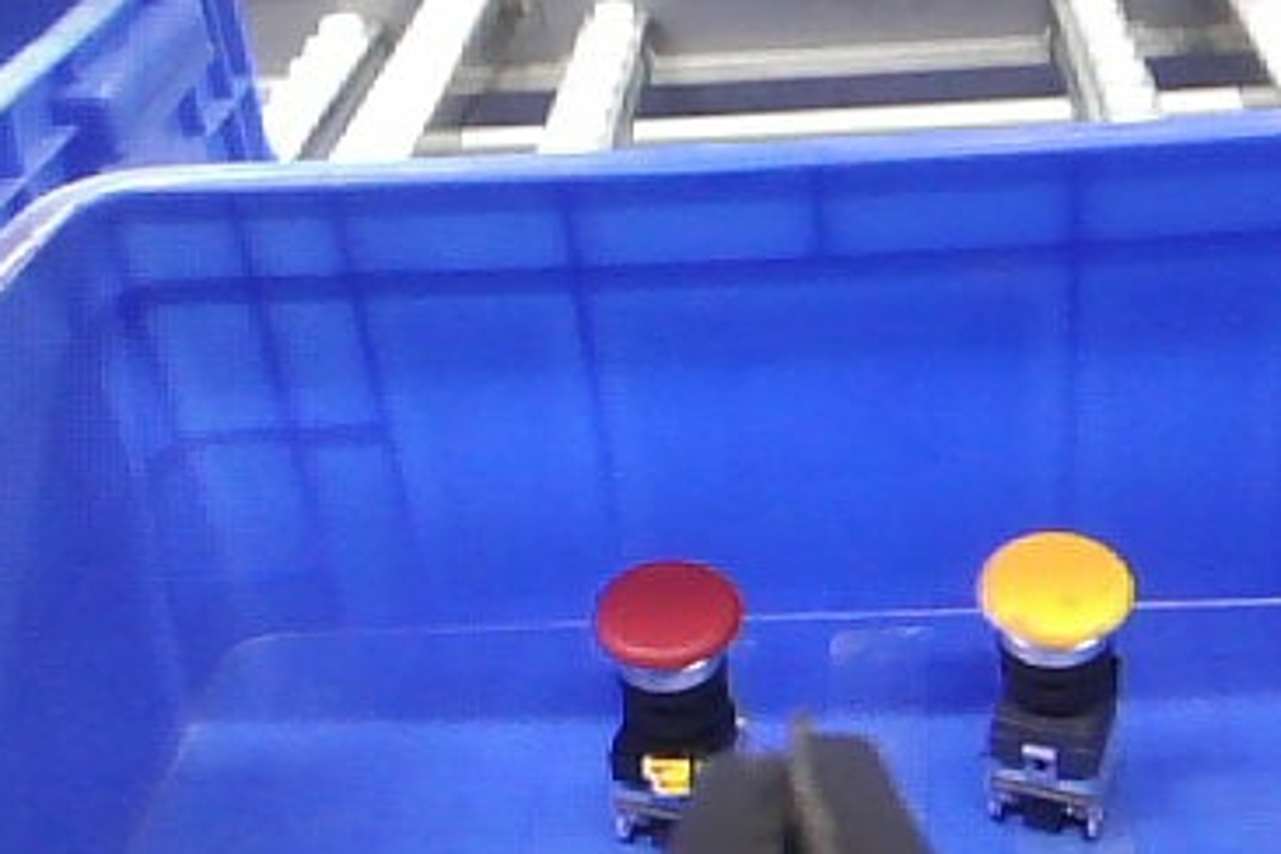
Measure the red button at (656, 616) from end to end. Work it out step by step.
Physical size ≈ 3.7 cm
Endpoints: (596, 616), (740, 616)
Apparent size = 740 − 596 = 144 px
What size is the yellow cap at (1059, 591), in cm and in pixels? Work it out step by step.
Physical size ≈ 3.9 cm
Endpoints: (978, 591), (1135, 591)
Apparent size = 1135 − 978 = 157 px
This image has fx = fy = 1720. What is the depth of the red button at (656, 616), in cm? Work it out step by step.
Depth = focal length × physical size / apparent size = 1720 × 3.7 / 144 = 44.2 cm
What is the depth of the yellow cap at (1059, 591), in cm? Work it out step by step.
Depth = focal length × physical size / apparent size = 1720 × 3.9 / 157 = 42.7 cm
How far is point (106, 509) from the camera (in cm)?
48.6
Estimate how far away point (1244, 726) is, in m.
0.499
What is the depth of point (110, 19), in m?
0.631
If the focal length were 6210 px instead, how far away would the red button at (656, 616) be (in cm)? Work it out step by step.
Depth = focal length × physical size / apparent size = 6210 × 3.7 / 144 = 159.6 cm
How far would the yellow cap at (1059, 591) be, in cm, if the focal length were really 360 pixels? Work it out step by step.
Depth = focal length × physical size / apparent size = 360 × 3.9 / 157 = 8.9 cm
